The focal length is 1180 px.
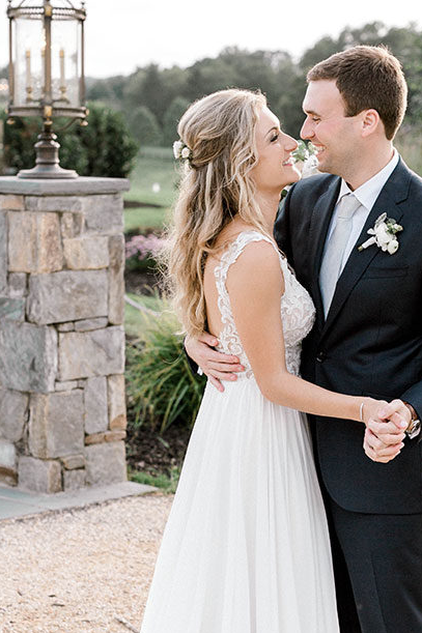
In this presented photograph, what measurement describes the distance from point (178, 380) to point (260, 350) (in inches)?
185

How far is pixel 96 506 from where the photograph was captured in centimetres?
580

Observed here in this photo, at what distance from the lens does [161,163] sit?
66.1 feet

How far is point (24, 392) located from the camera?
5.94 m

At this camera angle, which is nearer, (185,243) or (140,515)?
(185,243)

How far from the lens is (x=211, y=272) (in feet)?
9.31

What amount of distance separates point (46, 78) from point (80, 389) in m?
1.63

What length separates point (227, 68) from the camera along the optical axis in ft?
62.4

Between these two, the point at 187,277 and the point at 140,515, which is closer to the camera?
the point at 187,277

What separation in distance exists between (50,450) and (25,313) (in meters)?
0.69

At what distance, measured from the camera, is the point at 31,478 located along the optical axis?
6.00 meters

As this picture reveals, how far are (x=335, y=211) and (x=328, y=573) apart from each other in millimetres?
878

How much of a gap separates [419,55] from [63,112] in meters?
13.7

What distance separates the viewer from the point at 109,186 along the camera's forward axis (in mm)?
5956

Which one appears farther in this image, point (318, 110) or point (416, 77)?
point (416, 77)

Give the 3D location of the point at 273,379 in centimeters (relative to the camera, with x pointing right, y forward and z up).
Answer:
(14, 273, -15)

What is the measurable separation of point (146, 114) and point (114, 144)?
1.74 m

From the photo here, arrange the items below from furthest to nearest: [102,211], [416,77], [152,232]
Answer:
1. [416,77]
2. [152,232]
3. [102,211]

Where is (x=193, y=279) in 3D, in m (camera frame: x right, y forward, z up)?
(-0.04, 2.89, 0.09)

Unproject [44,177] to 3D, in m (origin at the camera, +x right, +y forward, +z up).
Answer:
(-0.84, 6.03, 0.70)

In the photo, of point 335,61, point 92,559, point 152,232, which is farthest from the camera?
point 152,232

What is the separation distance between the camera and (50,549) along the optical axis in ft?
16.9

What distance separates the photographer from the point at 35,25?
6.18 metres
